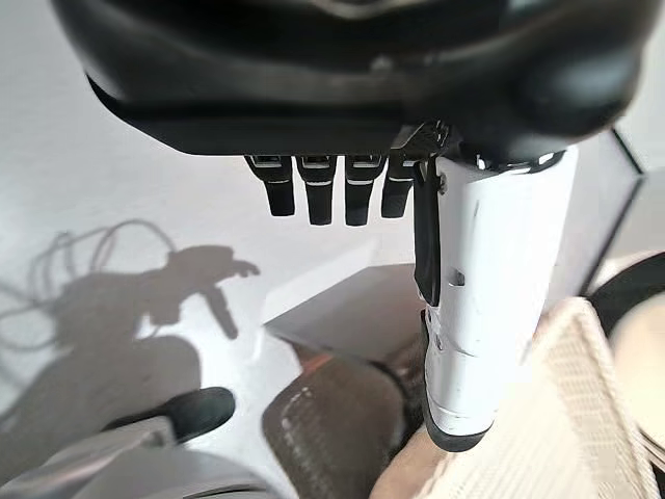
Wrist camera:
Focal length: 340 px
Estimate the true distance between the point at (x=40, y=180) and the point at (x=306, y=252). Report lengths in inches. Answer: Approx. 17.3 in.
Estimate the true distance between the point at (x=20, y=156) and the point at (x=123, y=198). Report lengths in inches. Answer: Approx. 6.0 in.
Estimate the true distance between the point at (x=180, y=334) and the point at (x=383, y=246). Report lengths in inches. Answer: Approx. 17.0 in.
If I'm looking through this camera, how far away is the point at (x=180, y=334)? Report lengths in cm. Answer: Approx. 55.1 cm.
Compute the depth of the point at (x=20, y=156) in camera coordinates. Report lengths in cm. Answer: Approx. 51.4 cm.
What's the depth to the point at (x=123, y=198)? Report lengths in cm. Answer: Approx. 55.9 cm.
